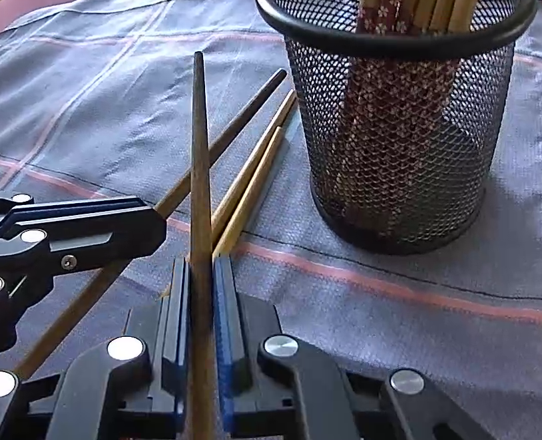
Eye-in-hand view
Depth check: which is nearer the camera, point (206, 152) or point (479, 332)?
Point (479, 332)

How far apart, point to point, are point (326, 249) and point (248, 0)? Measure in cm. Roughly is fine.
Approx. 23 centimetres

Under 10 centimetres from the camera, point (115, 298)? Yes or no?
No

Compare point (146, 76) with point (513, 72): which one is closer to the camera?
Point (513, 72)

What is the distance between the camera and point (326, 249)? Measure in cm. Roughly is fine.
Approx. 17 centimetres

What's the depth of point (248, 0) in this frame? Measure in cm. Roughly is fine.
Approx. 29 centimetres

